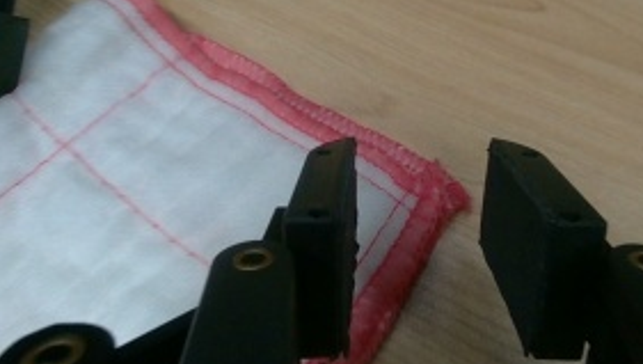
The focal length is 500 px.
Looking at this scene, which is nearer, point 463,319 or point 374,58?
point 463,319

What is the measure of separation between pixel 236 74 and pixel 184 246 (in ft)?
0.178

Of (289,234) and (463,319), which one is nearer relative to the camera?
(289,234)

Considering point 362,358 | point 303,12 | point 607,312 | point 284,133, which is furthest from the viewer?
point 303,12

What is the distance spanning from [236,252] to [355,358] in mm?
53

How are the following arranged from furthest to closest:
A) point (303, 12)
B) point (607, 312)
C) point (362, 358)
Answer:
point (303, 12) > point (362, 358) > point (607, 312)

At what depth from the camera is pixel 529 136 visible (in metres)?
0.137

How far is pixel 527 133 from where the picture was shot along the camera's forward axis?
13.8 cm

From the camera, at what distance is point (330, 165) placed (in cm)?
9.1

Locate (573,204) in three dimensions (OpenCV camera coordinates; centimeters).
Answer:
(3.7, 0.3, 6.9)

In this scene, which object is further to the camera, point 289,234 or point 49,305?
point 49,305

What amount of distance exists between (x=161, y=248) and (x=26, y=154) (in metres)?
0.050

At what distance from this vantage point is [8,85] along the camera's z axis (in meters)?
0.152

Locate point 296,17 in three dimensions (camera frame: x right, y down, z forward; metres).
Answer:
(-0.008, -0.056, 0.167)

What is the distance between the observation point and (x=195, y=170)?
5.52 inches

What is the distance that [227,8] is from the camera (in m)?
0.172

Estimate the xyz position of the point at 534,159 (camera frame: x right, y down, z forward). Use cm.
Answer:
(3.7, -0.4, 8.2)

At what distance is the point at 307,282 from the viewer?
0.254 feet

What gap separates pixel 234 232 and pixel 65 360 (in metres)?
0.060

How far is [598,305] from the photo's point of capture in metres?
0.064

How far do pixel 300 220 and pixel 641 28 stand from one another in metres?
0.144

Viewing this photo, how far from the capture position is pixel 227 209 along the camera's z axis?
0.422 feet

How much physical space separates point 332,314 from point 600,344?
0.038m
